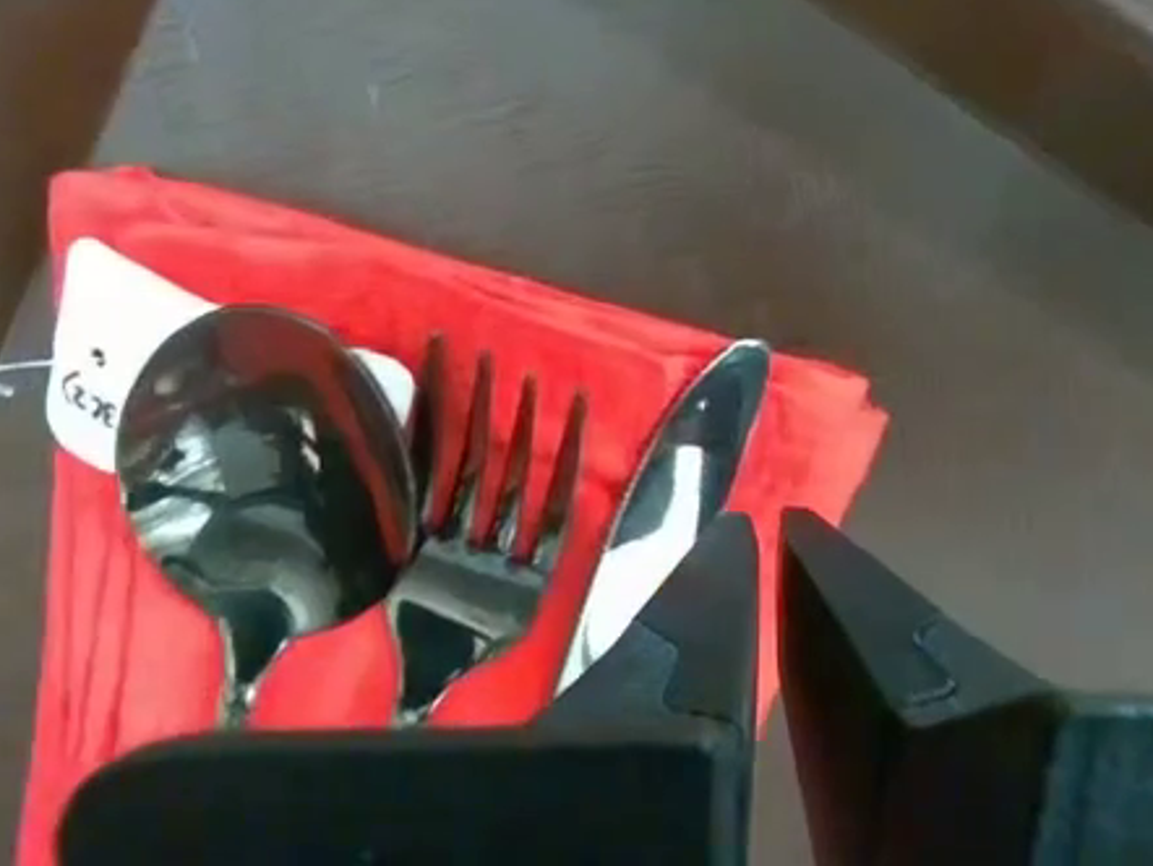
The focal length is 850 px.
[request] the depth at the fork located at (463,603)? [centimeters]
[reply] 12.9 centimeters
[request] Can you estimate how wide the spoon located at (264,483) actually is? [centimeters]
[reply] 4.2 centimeters
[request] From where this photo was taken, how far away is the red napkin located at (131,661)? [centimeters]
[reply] 13.8 centimeters
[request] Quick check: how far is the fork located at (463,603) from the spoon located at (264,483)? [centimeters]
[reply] 3.4 centimeters
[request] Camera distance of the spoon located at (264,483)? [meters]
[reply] 0.122 meters
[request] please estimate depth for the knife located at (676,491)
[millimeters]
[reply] 126 millimeters
